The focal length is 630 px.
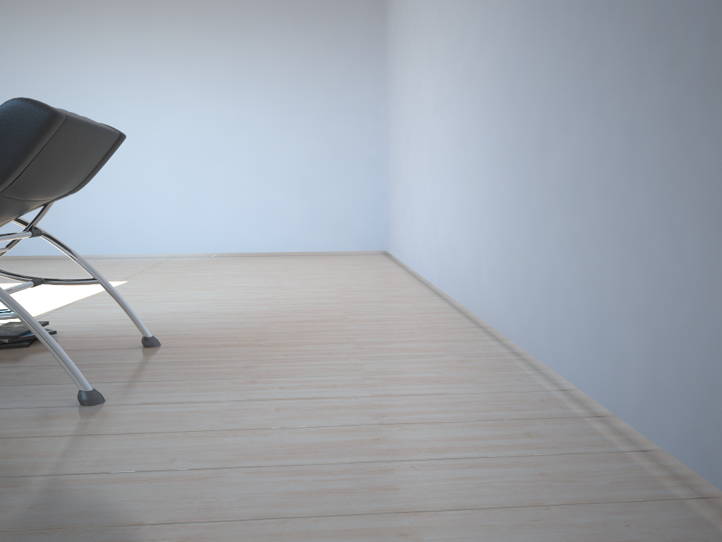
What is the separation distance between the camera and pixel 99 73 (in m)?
6.45

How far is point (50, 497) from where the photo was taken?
1363 mm

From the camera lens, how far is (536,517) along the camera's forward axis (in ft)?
4.15

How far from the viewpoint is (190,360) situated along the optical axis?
8.17 ft

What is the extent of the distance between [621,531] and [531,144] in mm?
1502

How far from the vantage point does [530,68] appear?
7.70ft

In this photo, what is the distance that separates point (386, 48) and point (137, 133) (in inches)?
109

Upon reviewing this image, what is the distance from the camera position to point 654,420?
1.53 m

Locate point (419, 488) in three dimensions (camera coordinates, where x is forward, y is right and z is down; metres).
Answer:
(1.39, 0.13, 0.48)

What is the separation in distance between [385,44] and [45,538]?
20.5 ft

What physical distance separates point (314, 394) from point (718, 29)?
58.5 inches

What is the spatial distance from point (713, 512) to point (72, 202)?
21.7 feet

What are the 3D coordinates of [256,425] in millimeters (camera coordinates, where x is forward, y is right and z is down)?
(1781, -298, 441)

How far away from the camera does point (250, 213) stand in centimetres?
674

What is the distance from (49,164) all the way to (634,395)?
1.95 m

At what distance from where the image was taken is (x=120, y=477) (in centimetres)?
146

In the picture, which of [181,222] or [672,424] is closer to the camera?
[672,424]

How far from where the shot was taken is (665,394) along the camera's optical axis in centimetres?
149

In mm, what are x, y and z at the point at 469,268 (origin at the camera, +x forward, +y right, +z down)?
(3303, 572, -13)

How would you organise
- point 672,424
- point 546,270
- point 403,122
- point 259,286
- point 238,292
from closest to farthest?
1. point 672,424
2. point 546,270
3. point 238,292
4. point 259,286
5. point 403,122

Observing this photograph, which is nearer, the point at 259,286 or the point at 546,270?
the point at 546,270

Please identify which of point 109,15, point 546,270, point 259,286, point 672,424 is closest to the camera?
point 672,424

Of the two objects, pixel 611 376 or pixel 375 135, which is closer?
pixel 611 376
